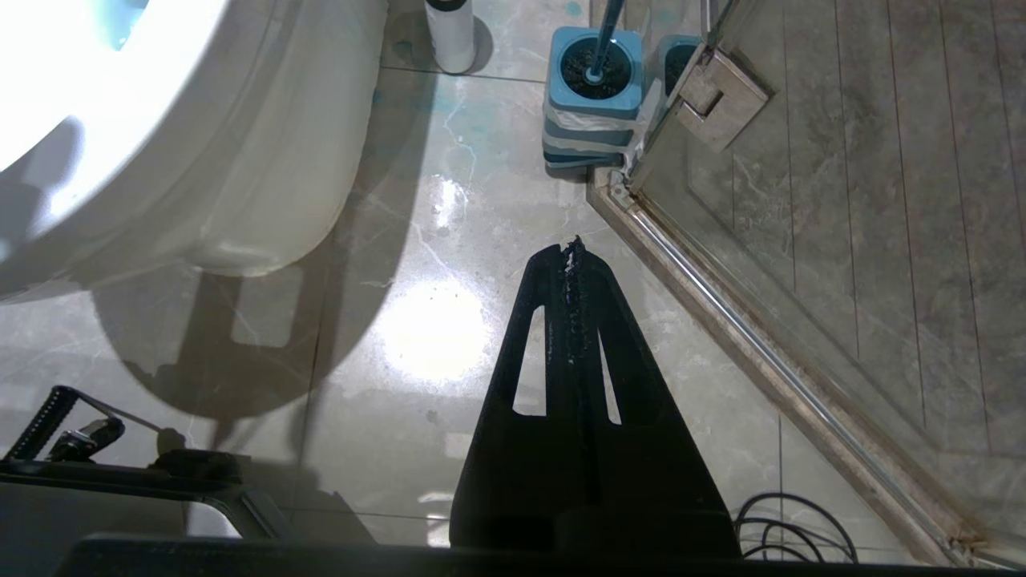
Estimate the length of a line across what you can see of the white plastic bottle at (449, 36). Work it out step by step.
Actual size ≈ 5.5 cm
Opposite edges: (431, 37), (473, 35)
Size in pixels = √((473 − 431)² + (37 − 35)²) = 42 px
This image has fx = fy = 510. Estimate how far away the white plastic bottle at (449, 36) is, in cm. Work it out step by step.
Depth = focal length × actual size / size in pixels = 510 × 5.5 / 42 = 66.8 cm
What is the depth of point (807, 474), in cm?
57.6
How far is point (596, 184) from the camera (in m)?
0.634
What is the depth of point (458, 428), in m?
0.608
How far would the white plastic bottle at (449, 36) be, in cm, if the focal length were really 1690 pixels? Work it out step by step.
Depth = focal length × actual size / size in pixels = 1690 × 5.5 / 42 = 221.3 cm
